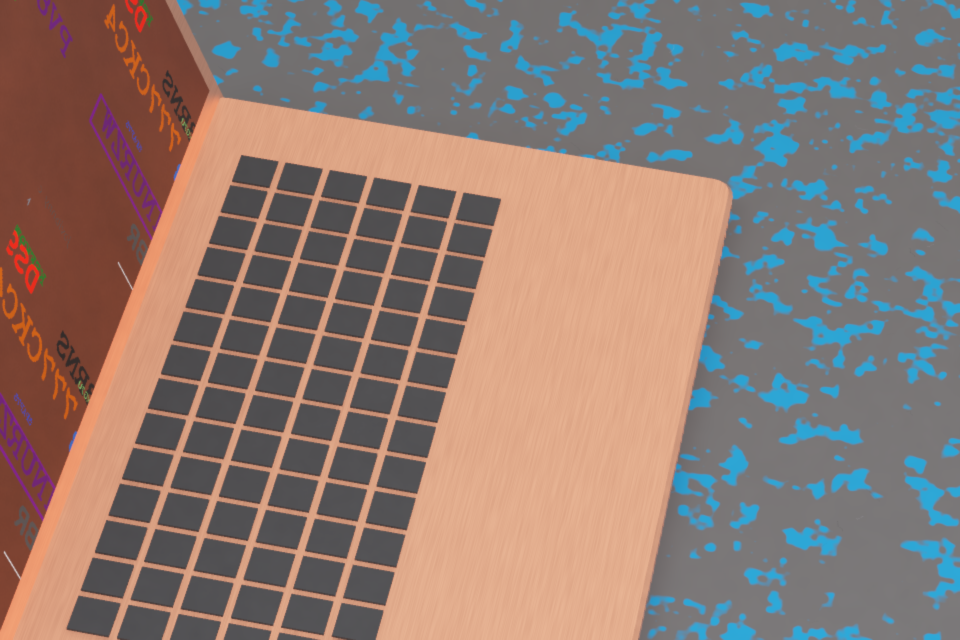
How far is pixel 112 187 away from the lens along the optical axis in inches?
53.40

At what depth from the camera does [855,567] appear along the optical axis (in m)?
1.305

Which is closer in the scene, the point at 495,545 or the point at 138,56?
the point at 495,545

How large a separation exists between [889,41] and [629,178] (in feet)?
0.532

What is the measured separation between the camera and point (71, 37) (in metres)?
1.337

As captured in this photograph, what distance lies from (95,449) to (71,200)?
97 millimetres

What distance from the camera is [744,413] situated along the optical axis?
4.460 feet

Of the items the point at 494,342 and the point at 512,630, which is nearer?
the point at 512,630

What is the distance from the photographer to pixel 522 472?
51.80 inches

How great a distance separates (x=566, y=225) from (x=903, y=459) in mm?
175

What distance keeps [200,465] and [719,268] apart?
24.5 centimetres

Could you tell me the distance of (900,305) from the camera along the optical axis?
4.614 feet

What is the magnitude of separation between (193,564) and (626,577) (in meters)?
0.162

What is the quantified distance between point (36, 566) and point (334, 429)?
5.18 inches

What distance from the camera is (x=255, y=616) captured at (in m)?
1.258

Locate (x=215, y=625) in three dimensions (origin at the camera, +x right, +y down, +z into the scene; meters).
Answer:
(-0.097, 0.112, 1.254)

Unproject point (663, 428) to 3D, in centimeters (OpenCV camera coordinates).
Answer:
(7.2, 4.2, 133.5)

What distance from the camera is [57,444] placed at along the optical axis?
1292 mm

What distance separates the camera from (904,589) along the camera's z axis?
4.260ft

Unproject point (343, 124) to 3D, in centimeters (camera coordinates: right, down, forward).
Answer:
(-5.8, -8.3, 145.1)

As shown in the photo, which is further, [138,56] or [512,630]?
[138,56]
